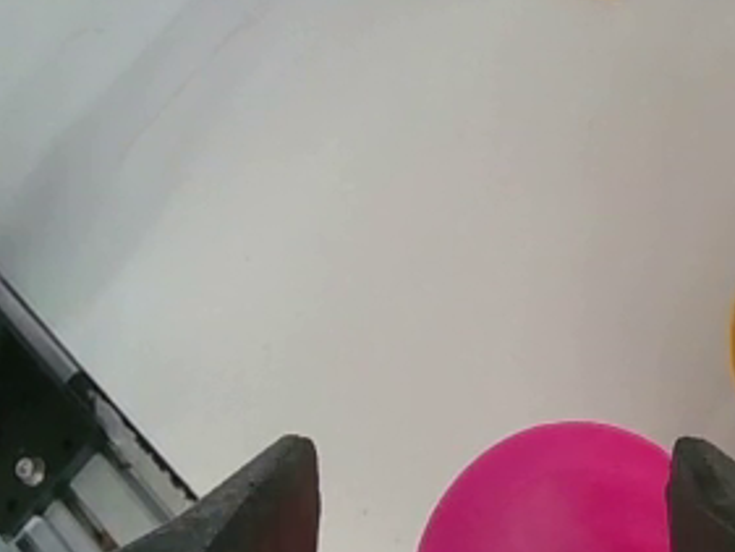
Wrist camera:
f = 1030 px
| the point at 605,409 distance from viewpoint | 42.5 centimetres. |
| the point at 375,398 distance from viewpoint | 46.9 centimetres. |
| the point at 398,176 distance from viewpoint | 50.9 centimetres. |
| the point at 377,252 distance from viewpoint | 49.7 centimetres. |
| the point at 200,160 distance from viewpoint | 56.2 centimetres. |
